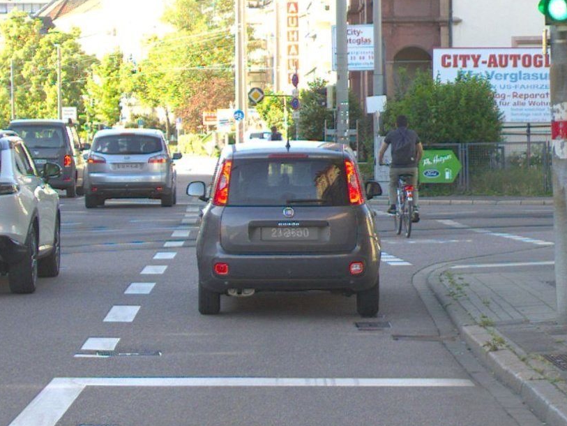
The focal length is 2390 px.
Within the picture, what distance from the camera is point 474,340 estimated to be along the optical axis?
19.3 m

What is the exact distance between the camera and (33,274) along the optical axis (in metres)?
22.6

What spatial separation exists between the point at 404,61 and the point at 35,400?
52.9 m

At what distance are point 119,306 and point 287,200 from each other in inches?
89.9

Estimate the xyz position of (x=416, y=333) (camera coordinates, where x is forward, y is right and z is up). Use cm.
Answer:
(1955, 108, -98)

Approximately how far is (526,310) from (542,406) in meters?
6.25

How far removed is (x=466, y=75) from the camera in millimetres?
65366

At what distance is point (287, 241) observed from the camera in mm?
20346

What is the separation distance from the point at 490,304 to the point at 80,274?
5.96 m

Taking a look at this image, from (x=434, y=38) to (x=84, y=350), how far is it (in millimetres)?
55470

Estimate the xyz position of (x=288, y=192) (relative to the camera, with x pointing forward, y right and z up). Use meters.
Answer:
(20.59, 0.04, 0.17)

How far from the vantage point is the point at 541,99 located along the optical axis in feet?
214

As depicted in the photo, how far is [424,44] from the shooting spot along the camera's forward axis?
238 ft

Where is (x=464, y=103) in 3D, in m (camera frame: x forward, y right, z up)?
(55.63, 4.22, 2.54)

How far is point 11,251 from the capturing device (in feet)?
72.7

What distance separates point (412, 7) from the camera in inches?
2859

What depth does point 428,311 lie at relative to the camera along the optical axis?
21.4 metres

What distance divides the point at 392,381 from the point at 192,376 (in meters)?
1.38
